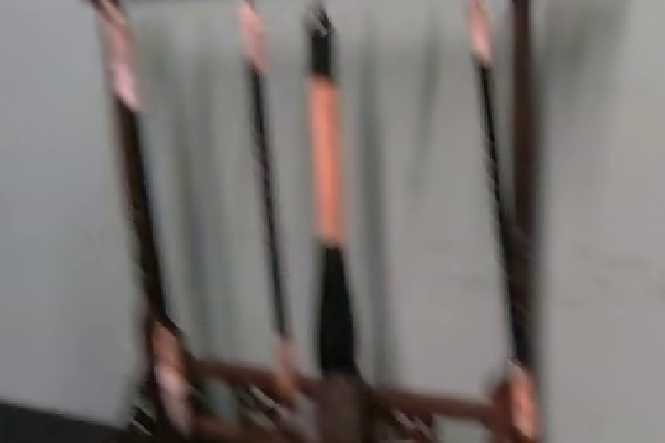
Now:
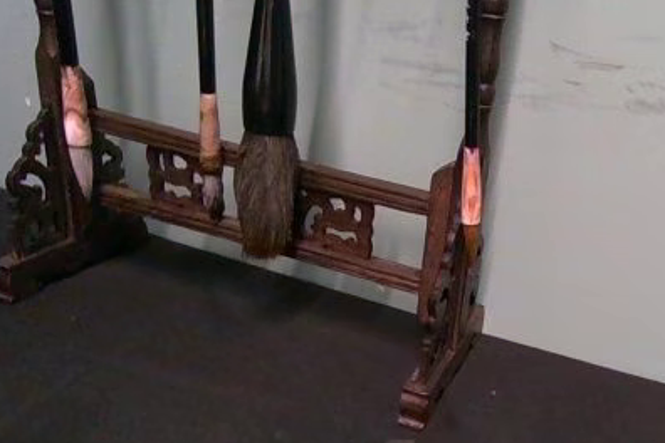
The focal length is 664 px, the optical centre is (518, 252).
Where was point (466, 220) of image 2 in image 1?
[518, 423]
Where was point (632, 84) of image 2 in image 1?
[657, 277]
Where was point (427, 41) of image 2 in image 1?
[467, 259]
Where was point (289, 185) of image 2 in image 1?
[359, 411]
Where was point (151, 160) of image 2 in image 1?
[235, 395]
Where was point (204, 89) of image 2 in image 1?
[277, 331]
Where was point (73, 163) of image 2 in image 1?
[168, 408]
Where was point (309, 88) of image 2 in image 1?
[368, 309]
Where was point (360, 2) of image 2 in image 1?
[405, 233]
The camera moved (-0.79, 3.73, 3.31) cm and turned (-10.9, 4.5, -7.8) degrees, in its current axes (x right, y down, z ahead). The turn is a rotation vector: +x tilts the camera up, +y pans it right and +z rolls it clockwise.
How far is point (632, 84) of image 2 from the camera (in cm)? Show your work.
Match in image 1: (657, 277)
Lens distortion: small
With the camera's turn undone = (657, 277) rotated by (10.9, -4.5, 7.8) degrees = (608, 166)
Parallax in y = 166 - 84 = 82 px
Pixels from centre = 166 - 252 = -86 px
Depth = (focal length * move down - pixels from centre * move ahead) / parallax = (664 * 3.73 - (-86) * 3.31) / 82 = (2476.72 - (-284.66)) / 82 = 2761.38 / 82 = 33.7 cm
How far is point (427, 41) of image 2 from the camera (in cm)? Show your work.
Match in image 1: (467, 259)
Lens distortion: small
With the camera's turn undone = (467, 259) rotated by (10.9, -4.5, 7.8) degrees = (421, 120)
Parallax in y = 120 - 41 = 79 px
Pixels from centre = 120 - 252 = -132 px
Depth = (focal length * move down - pixels from centre * move ahead) / parallax = (664 * 3.73 - (-132) * 3.31) / 79 = (2476.72 - (-436.92)) / 79 = 2913.64 / 79 = 36.9 cm
